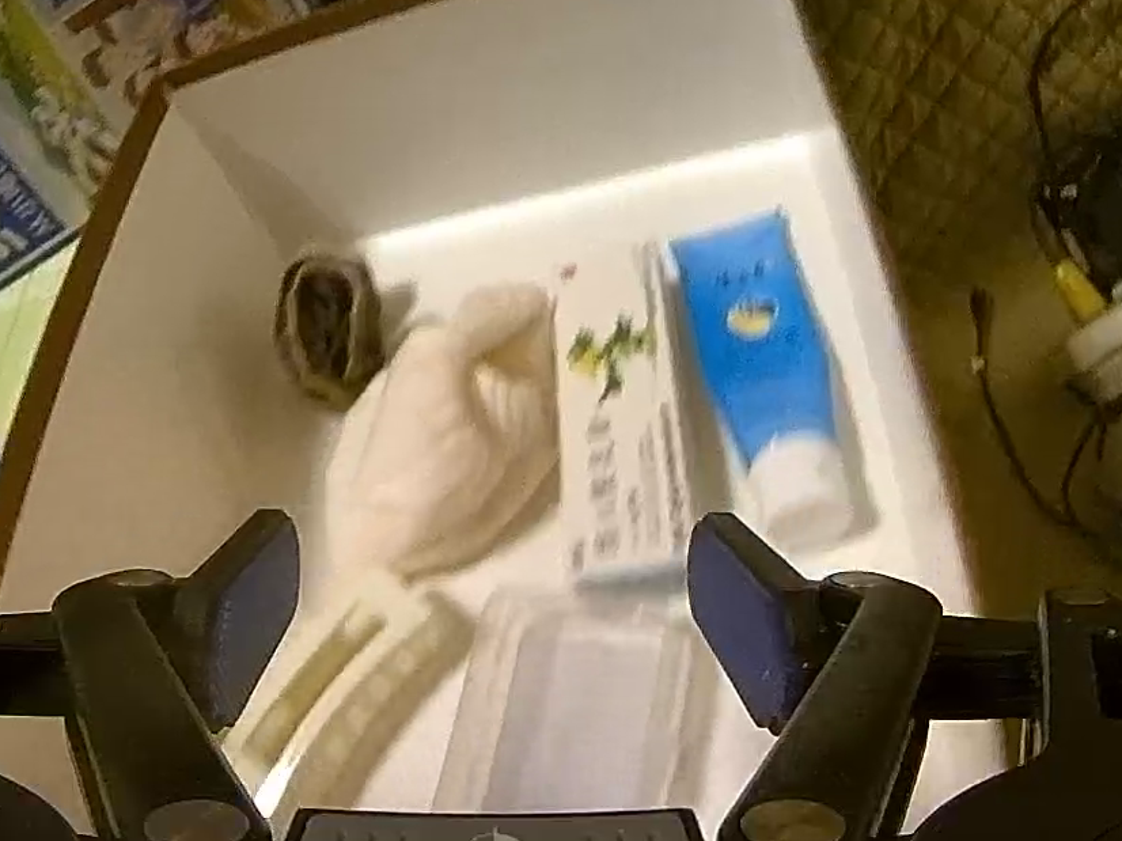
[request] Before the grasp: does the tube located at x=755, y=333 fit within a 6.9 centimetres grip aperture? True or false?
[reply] true
